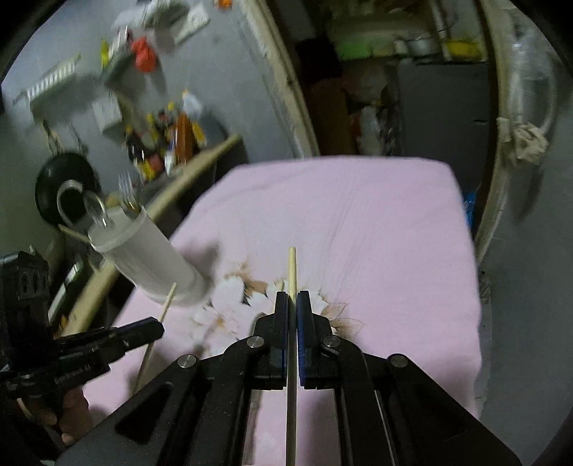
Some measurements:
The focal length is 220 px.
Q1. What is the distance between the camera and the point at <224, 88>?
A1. 60.0 cm

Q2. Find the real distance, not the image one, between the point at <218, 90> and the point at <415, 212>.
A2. 73.6 cm

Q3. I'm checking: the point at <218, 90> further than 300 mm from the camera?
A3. yes

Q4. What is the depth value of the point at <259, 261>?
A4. 26.8 cm

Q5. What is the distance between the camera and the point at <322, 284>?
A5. 22.1 cm

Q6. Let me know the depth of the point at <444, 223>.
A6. 21.7 cm

